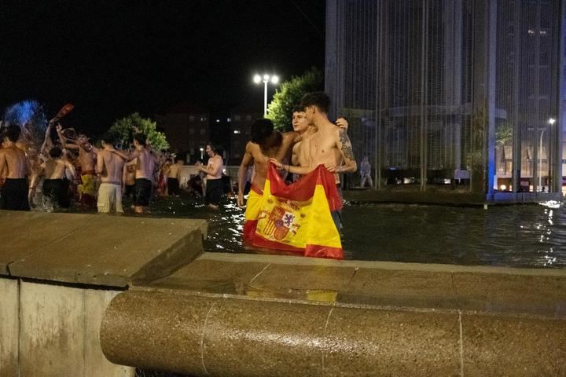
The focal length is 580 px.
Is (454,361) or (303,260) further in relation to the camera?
(303,260)

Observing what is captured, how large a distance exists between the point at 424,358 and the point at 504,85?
14.6 metres

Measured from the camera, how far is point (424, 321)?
2973mm

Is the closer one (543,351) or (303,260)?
(543,351)

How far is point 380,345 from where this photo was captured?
2945 mm

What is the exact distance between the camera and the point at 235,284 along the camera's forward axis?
3.77 m

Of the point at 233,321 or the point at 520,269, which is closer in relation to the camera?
the point at 233,321

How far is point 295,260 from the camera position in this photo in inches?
176

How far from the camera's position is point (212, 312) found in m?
3.30

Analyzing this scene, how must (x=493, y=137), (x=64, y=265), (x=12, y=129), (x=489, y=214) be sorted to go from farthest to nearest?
(x=493, y=137)
(x=489, y=214)
(x=12, y=129)
(x=64, y=265)

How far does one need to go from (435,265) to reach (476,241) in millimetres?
4041

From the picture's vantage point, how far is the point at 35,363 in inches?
156

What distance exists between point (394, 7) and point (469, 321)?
1494 cm

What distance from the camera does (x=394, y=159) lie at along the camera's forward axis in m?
16.9

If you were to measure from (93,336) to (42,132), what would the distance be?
62.8 meters

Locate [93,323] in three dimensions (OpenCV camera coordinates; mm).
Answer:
(-1241, 890, 3785)

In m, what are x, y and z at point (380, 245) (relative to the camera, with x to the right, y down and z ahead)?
(1.28, 0.74, 7.53)

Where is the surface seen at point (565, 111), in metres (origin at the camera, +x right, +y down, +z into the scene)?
(17.23, -4.72, 35.16)

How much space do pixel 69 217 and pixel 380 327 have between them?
3183mm

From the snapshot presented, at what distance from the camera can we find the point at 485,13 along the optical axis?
14.9m

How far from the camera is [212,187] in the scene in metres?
14.7

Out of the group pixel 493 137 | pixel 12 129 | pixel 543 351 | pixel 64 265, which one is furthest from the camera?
pixel 493 137

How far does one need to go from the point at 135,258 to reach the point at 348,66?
1425cm
